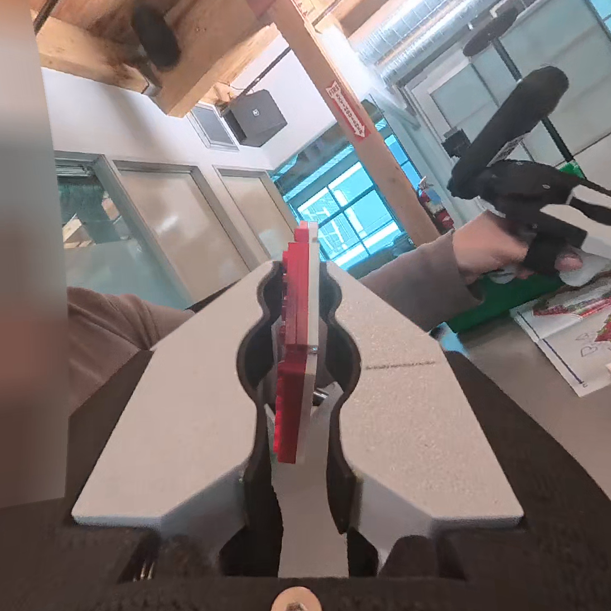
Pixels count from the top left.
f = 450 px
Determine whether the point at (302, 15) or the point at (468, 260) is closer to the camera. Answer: That would be the point at (468, 260).
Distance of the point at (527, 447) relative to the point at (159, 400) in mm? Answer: About 65 mm.
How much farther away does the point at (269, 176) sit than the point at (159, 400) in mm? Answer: 4868 mm behind.
